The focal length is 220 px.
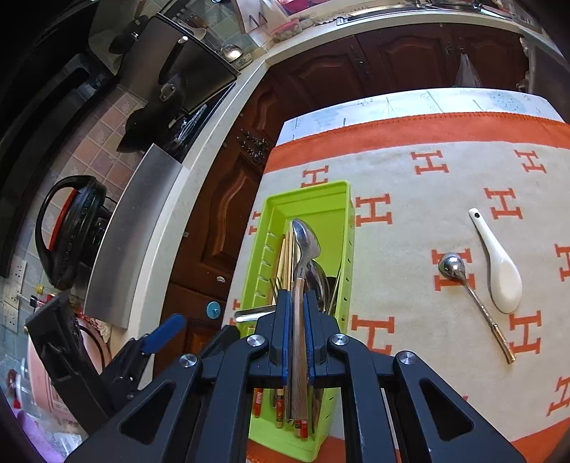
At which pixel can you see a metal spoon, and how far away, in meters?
(305,238), 0.149 meters

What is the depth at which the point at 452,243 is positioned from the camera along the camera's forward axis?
0.631ft

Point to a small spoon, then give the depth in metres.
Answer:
(451, 268), 0.178 metres

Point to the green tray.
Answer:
(343,228)

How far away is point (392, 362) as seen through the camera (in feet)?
0.219

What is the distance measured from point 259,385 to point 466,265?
8.74 inches

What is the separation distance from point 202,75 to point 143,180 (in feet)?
1.922

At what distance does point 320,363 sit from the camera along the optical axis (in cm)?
6.9

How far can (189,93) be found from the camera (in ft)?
2.161

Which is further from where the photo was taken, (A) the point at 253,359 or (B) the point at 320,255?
(B) the point at 320,255

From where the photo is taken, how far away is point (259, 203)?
14.79 inches

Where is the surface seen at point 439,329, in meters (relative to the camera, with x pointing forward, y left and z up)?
(0.167, -0.141, -0.083)

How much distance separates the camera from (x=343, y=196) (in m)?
0.259

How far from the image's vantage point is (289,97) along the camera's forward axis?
2.523 ft

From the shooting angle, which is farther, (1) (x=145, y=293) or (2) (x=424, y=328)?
(1) (x=145, y=293)

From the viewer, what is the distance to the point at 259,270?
270 mm

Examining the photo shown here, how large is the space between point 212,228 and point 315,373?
17.16 inches

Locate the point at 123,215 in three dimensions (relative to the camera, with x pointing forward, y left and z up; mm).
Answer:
(301, 307, 52)

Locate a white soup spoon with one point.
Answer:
(505, 281)

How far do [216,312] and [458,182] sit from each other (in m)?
0.483

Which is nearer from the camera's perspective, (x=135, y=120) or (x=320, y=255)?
(x=320, y=255)
